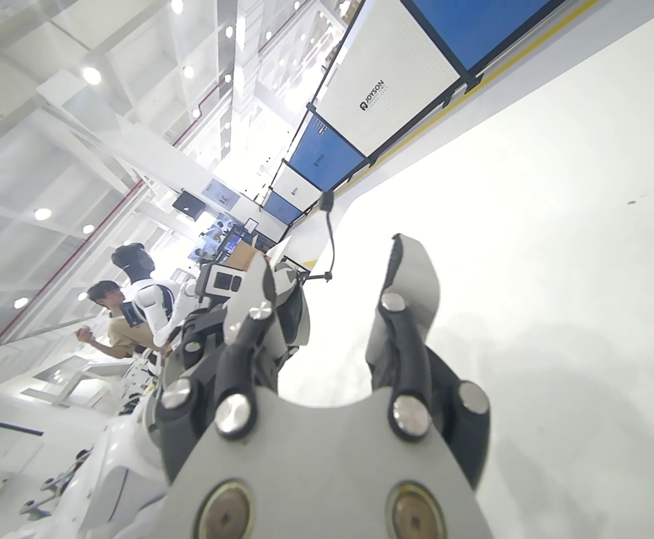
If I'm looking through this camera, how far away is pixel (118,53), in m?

About 3.57 m.

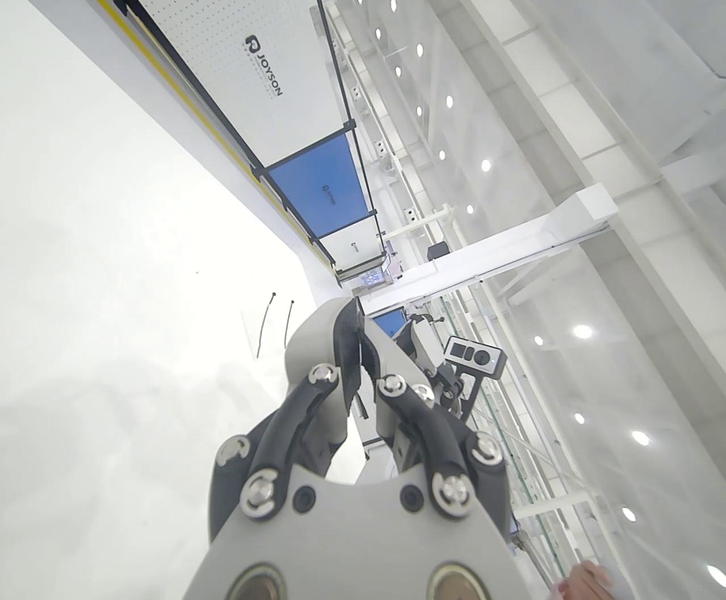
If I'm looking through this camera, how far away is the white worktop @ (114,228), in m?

About 0.22 m.

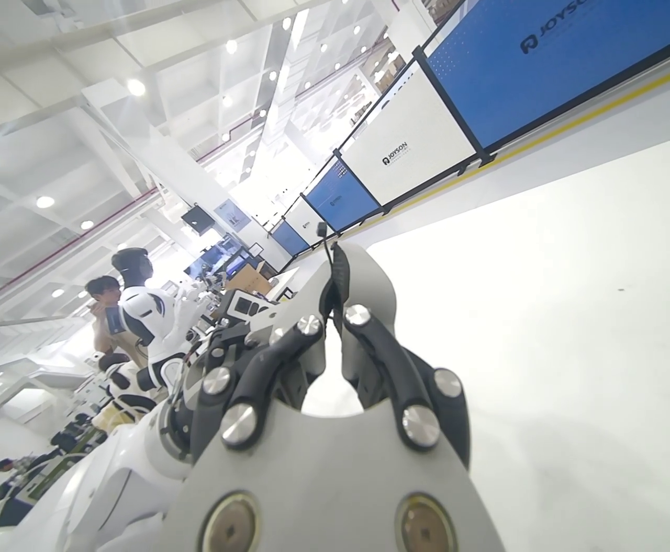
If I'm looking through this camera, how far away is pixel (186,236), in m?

About 5.48 m.

